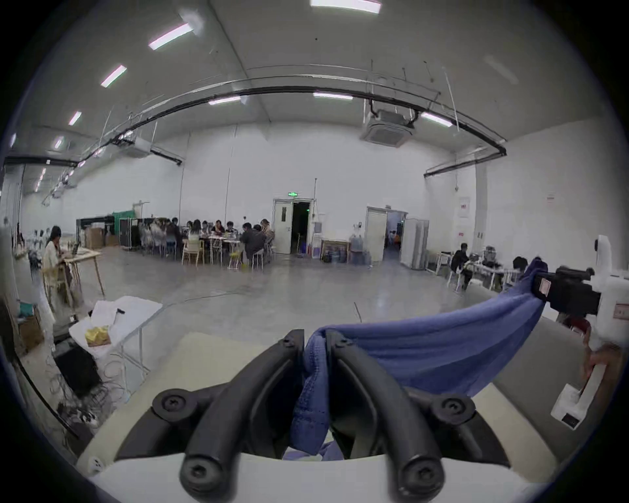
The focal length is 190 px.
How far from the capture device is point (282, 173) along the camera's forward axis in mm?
6664

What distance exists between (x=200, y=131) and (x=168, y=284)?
7292 millimetres

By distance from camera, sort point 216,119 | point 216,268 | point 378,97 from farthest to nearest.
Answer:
1. point 216,119
2. point 216,268
3. point 378,97

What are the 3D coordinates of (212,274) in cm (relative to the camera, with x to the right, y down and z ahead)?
(-240.3, 53.4, 394.5)

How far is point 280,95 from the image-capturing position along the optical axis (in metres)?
4.523

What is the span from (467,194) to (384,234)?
4191mm

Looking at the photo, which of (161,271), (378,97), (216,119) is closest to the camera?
(378,97)

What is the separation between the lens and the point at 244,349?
3.398 feet

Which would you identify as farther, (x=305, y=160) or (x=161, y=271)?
(x=305, y=160)

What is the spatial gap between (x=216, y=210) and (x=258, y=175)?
2258mm

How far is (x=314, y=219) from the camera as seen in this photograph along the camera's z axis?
22.674 feet

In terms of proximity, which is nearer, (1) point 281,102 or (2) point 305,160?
(1) point 281,102

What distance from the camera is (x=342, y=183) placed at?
672.8cm

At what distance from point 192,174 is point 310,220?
568.1cm

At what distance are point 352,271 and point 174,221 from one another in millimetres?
5671

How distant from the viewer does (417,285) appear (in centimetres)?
438.4

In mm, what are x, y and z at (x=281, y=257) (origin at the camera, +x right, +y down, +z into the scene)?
(-1143, 197, 6445)

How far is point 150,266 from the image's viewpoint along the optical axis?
12.590 ft

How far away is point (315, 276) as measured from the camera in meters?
4.658

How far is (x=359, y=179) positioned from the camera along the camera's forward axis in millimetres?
6699

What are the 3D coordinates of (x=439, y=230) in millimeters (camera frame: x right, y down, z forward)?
(5443, -970, 6908)

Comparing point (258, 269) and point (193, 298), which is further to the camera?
point (258, 269)

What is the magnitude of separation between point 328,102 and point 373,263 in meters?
5.961
